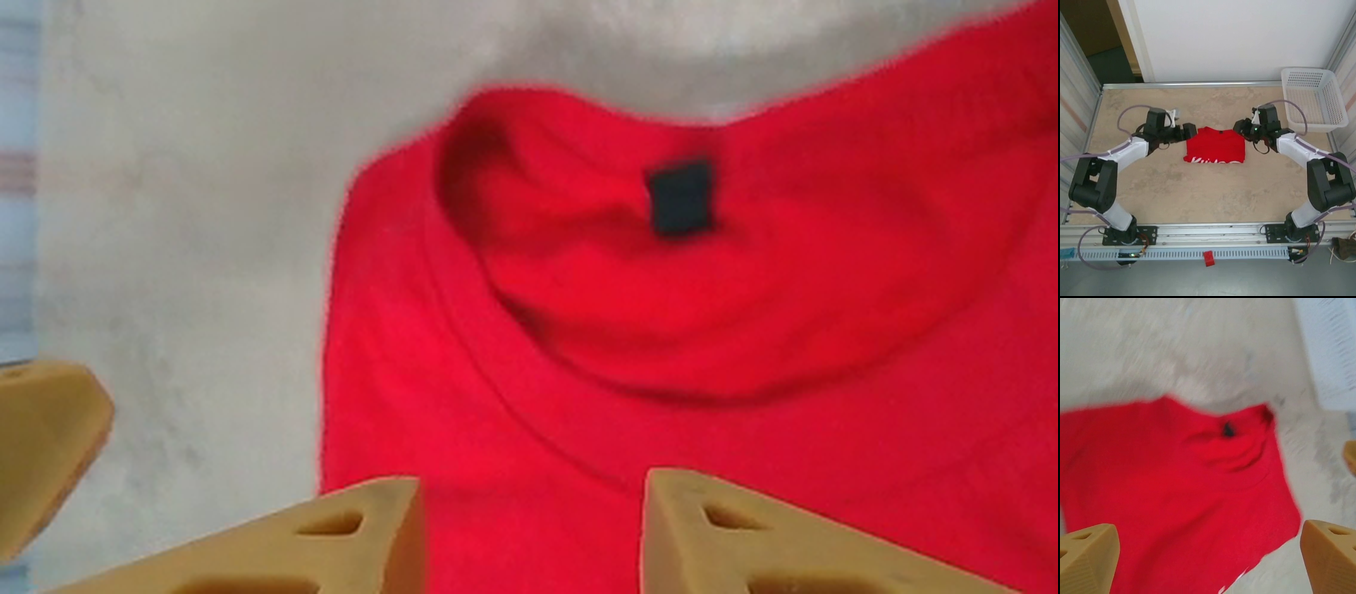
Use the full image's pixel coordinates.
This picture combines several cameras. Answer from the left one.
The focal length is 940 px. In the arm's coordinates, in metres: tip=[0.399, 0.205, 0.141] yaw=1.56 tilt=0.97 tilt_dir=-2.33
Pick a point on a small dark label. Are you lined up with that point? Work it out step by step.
Small dark label: at (681, 196)
Where the gripper would land if it went straight down: (960, 427)
Error right in the image: about -0.056 m
Error up in the image: about 0.043 m
Image right, in the arm's axes = (cos(yaw), sin(yaw)) = (cos(1.56), sin(1.56)) = (0.011, 1.000)
Image up, in the arm's axes = (-sin(yaw), cos(yaw)) = (-1.000, 0.011)
Move = error right * image right + error up * image up = -0.056 * (0.011, 1.000) + 0.043 * (-1.000, 0.011) = (-0.044, -0.056) m
Goal = tip + move = (0.399, 0.205) + (-0.044, -0.056) = (0.355, 0.149) m
Length of the move = sqrt((-0.044)^2 + (-0.056)^2) = 0.071 m
Lined up (within 0.02 m)? 0.071 >= 0.02, so no
